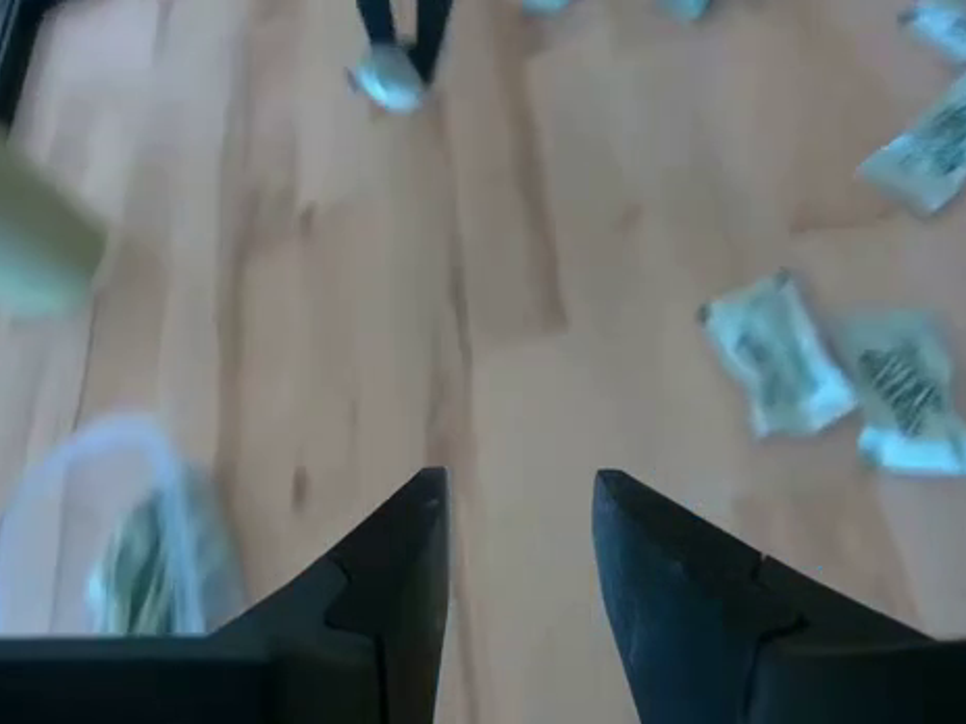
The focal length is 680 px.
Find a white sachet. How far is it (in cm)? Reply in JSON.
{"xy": [758, 325], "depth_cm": 24.0}
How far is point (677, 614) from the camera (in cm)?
7.4
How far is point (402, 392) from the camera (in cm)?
29.2
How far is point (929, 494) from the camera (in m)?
0.204
